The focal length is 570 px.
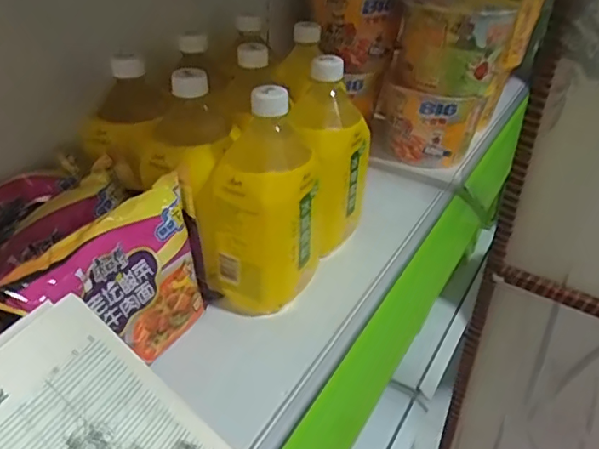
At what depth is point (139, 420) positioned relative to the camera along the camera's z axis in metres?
0.346

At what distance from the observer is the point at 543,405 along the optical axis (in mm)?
857

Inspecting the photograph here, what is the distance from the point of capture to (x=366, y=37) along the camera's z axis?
731mm

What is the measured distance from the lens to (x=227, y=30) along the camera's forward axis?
0.627m

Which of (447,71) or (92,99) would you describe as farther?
(447,71)

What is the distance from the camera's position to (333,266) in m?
0.607

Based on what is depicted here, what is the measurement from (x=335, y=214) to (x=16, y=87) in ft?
1.165

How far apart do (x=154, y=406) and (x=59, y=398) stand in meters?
0.060

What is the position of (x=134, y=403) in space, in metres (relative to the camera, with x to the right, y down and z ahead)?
(-0.102, 0.111, 0.350)

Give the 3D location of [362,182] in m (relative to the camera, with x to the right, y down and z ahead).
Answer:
(0.066, -0.045, 0.598)

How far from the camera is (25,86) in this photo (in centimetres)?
58.3

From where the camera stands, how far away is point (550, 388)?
32.74 inches

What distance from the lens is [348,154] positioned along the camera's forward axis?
1.802 feet

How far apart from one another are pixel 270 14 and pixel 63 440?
0.596 meters

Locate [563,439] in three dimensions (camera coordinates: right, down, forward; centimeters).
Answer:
(40.4, 32.9, 86.6)

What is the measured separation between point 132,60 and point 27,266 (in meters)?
0.215

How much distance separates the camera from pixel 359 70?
774mm

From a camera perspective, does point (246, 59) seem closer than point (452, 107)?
Yes

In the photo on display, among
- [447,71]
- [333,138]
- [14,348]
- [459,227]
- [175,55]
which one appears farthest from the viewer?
[459,227]

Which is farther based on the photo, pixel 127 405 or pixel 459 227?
pixel 459 227

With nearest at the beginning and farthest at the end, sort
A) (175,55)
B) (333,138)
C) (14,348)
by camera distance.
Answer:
(14,348)
(333,138)
(175,55)

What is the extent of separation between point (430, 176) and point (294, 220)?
1.109 feet

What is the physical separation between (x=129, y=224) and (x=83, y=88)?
226 mm
